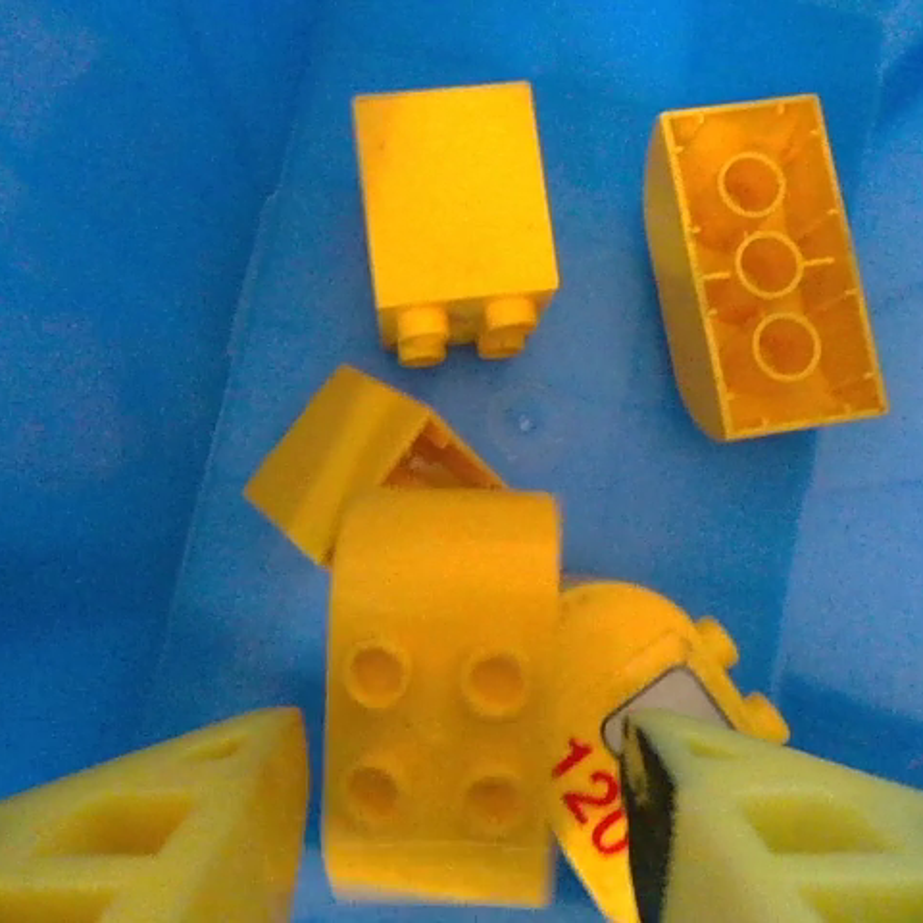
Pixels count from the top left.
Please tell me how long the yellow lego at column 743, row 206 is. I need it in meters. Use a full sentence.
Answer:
The physical length of the yellow lego at column 743, row 206 comes to roughly 0.063 m.
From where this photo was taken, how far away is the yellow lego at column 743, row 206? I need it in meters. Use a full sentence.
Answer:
From the look of it, the yellow lego at column 743, row 206 is 0.146 m from the camera.
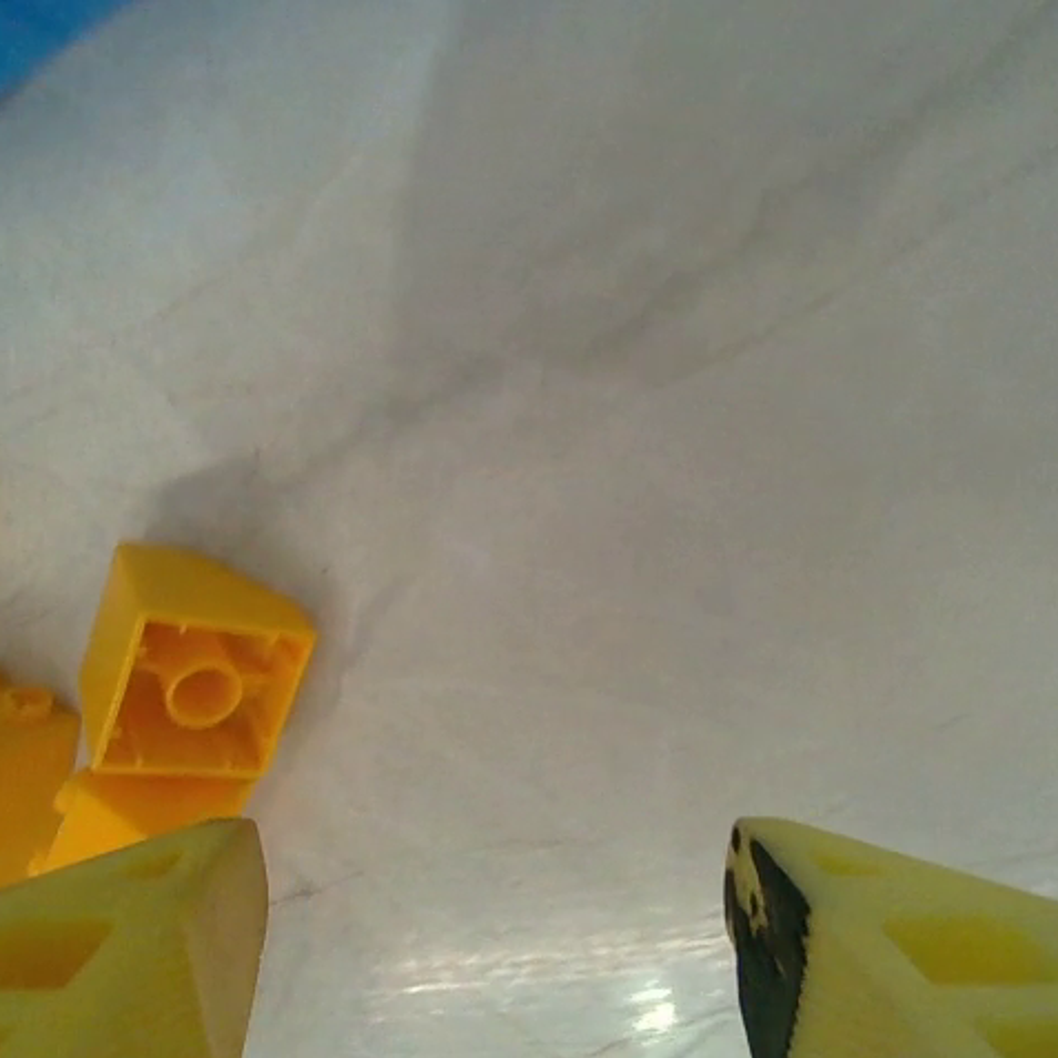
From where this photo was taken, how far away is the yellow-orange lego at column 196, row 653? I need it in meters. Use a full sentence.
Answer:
From the look of it, the yellow-orange lego at column 196, row 653 is 0.151 m from the camera.
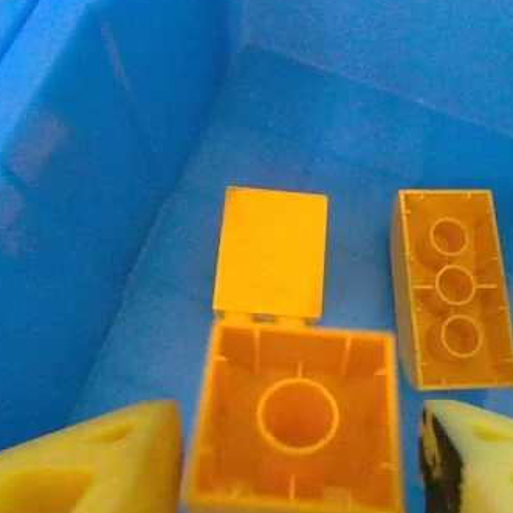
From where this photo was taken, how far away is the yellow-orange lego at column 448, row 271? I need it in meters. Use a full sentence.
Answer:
From the look of it, the yellow-orange lego at column 448, row 271 is 0.193 m from the camera.
